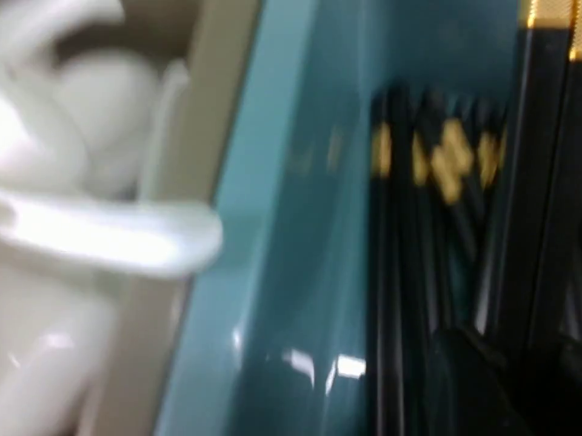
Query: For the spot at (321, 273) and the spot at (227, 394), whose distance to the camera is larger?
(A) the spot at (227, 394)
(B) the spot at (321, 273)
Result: B
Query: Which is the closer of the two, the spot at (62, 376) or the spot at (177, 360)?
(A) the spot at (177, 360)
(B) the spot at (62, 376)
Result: A
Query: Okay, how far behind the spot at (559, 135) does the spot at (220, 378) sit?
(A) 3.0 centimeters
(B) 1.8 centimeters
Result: A
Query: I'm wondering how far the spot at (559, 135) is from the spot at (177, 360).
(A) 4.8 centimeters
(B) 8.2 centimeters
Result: B
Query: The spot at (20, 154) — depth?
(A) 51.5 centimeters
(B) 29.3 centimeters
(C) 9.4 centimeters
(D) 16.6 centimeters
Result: D
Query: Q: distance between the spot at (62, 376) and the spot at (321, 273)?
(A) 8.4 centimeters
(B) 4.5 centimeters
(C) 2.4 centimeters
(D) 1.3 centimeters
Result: A
